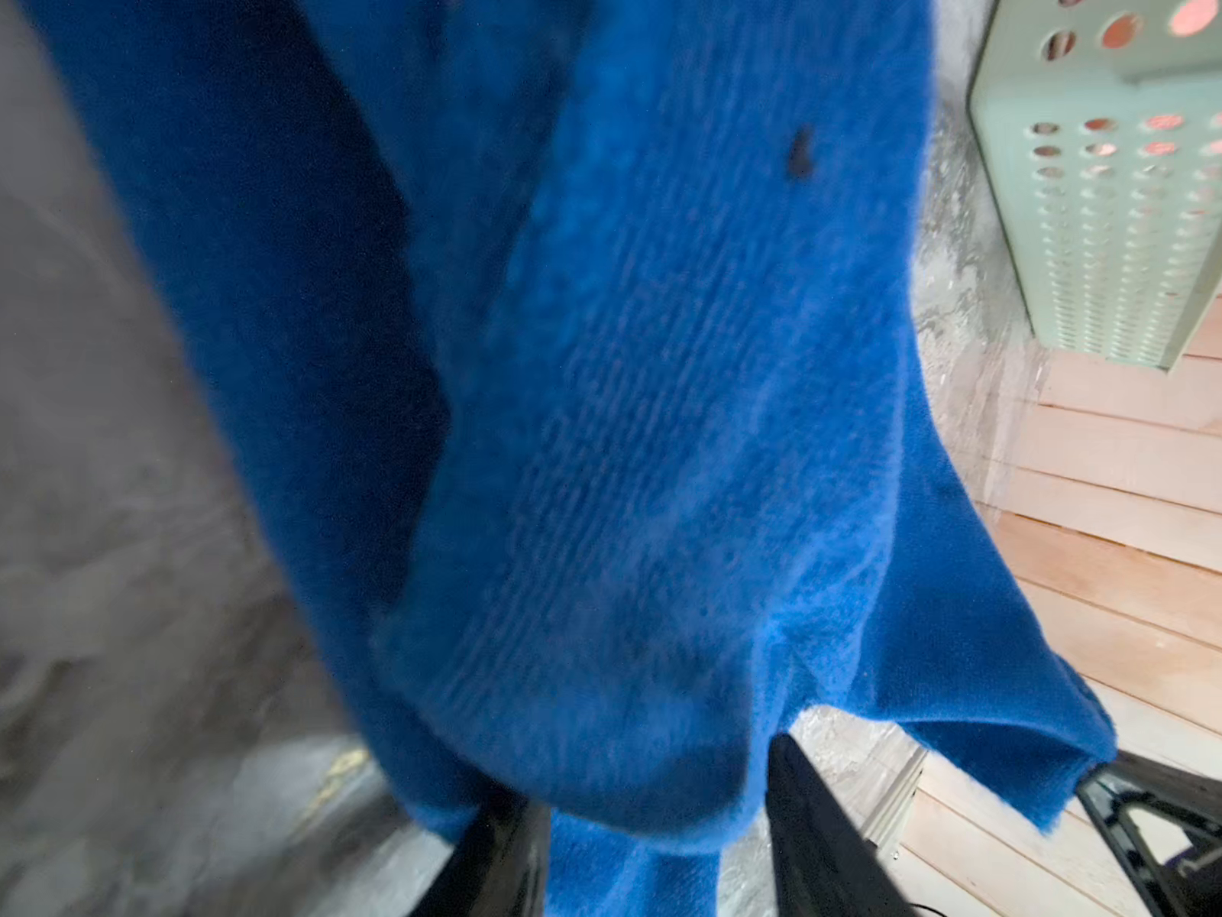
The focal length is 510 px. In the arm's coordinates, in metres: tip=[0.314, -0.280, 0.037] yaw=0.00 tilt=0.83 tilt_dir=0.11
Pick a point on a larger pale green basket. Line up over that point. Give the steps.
Larger pale green basket: at (1139, 141)
Where the gripper would land: (569, 697)
Gap right in the image ~ 0.191 m
Gap up in the image ~ 0.112 m
Image right, in the arm's axes = (cos(yaw), sin(yaw)) = (cos(0.00), sin(0.00)) = (1.000, 0.000)
Image up, in the arm's axes = (-sin(yaw), cos(yaw)) = (0.000, 1.000)
Move = gap right * image right + gap up * image up = 0.191 * (1.000, 0.000) + 0.112 * (0.000, 1.000) = (0.191, 0.112) m
New position = tip + move = (0.314, -0.280) + (0.191, 0.112) = (0.505, -0.168) m
Distance to move = sqrt(0.191**2 + 0.112**2) = 0.221 m
Lined up before the move (within 0.02 m)? 0.221 >= 0.02, so no
